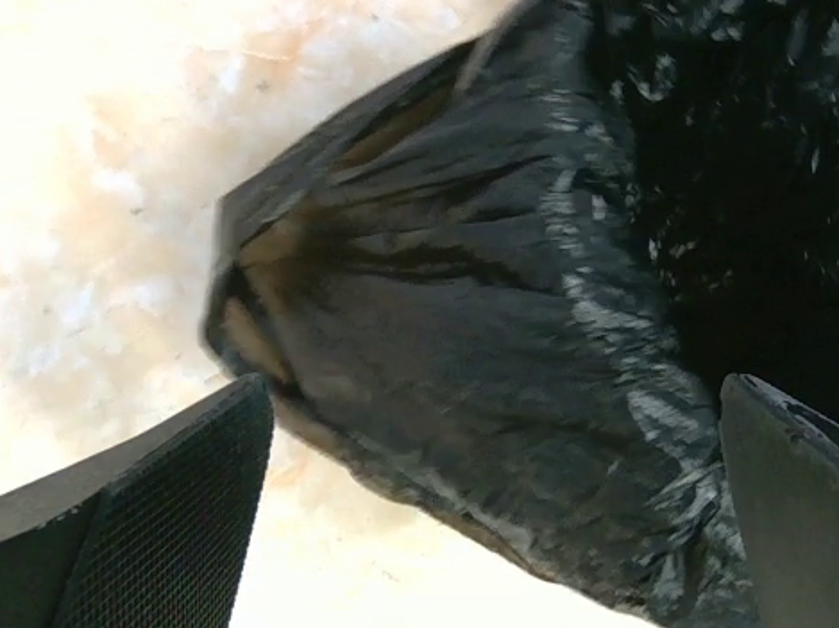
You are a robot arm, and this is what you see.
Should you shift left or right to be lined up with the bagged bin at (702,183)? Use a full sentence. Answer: In the photo, the bagged bin at (702,183) is found to the right of the gripper.
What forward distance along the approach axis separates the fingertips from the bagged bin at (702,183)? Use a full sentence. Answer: The forward offset of the bagged bin at (702,183) from the gripper's fingertips along the approach axis is 21.2 centimetres.
